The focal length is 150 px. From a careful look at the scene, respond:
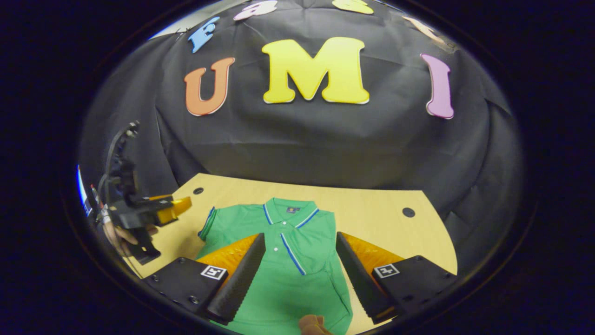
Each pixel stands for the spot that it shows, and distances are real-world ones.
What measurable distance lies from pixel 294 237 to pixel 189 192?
1.668 feet

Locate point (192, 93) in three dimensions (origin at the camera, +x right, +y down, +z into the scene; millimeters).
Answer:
(-489, -412, 470)

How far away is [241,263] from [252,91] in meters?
0.559

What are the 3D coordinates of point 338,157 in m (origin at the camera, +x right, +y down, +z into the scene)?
(0.144, -0.057, 0.517)

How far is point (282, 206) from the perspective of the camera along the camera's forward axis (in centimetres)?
49.1

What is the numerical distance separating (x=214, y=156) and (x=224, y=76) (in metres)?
0.407

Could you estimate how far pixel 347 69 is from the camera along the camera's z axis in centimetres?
34.8

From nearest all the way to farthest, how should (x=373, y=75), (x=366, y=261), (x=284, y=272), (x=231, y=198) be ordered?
(x=366, y=261), (x=284, y=272), (x=373, y=75), (x=231, y=198)

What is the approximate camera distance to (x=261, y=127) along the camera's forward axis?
20.31 inches

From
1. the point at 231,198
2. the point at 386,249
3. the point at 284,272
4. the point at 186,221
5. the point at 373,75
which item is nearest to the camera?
the point at 284,272

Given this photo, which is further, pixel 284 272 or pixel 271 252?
pixel 271 252

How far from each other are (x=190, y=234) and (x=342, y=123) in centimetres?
63.0

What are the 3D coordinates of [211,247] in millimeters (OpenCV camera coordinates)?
(-237, 235, 311)

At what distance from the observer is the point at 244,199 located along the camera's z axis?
0.521 meters

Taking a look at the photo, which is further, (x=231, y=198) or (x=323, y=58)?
(x=231, y=198)

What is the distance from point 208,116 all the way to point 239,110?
0.164 metres

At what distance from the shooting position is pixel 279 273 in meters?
0.261

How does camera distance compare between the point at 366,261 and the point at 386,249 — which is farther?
the point at 386,249

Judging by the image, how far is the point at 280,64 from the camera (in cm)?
38.4

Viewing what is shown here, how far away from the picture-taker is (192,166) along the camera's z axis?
67.3 centimetres

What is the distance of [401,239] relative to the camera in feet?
1.033

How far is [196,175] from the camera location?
676 mm

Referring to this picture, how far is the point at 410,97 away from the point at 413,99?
0.035ft
